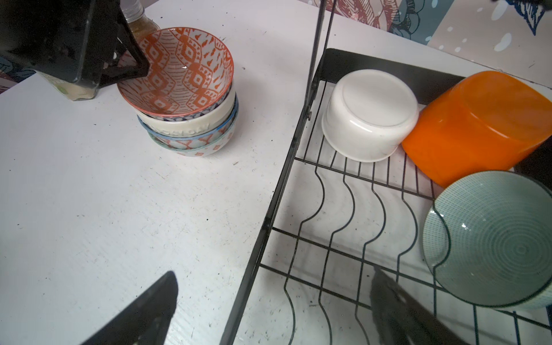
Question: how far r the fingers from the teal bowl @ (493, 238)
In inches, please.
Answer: 8.7 in.

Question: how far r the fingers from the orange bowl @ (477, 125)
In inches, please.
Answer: 9.2 in.

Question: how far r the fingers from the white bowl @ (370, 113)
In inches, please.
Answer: 7.8 in.

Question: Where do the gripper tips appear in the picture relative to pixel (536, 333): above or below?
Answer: Above.

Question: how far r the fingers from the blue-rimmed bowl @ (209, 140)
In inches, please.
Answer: 6.6 in.

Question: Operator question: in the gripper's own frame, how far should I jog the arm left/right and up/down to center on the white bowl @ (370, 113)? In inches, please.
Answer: Right: 4.3 in, up: 1.6 in.

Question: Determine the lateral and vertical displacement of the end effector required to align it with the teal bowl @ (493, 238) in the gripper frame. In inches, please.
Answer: Right: 8.1 in, down: 1.9 in.

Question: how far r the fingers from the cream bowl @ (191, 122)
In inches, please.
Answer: 6.2 in.

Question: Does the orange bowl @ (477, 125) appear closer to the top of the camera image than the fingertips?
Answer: Yes.

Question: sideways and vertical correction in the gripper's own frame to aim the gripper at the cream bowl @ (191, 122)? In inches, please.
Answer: Left: 3.1 in, up: 1.6 in.

